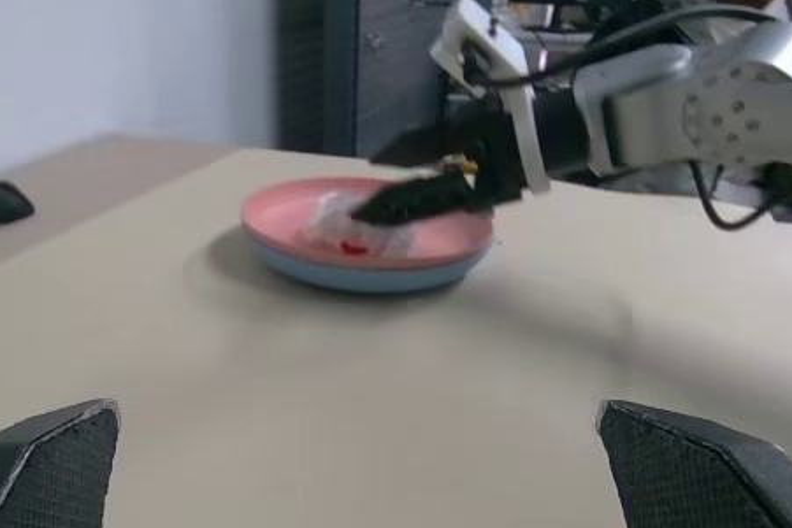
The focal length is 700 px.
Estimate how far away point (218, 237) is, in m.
0.56
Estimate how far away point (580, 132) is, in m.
0.39
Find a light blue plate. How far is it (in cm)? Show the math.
Pixel: (374, 278)
Edges: (268, 263), (466, 275)
Apparent size = √((466 − 268)² + (275 − 263)²) = 198 px
Real size ≈ 13.2 cm
Distance from the camera = focal length × real size / apparent size = 700 × 13.2 / 198 = 46.7 cm
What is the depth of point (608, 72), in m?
0.39
